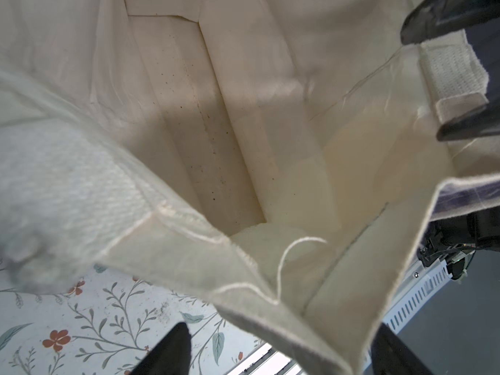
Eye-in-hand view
- how much further does the gripper need to advance to be level with the canvas bag at 232,109
(in centimetres) Use a full sentence.
- The canvas bag at 232,109 lies ahead of the gripper tips, along the gripper axis, by 28.0 centimetres.
- How do I reposition the tool tip sideways and up or down so it's aimed at the canvas bag at 232,109, in centimetres? Use a full sentence.
- Aiming the tool tip at the canvas bag at 232,109 without moving forward requires 6.3 centimetres to the left and 3.5 centimetres up.
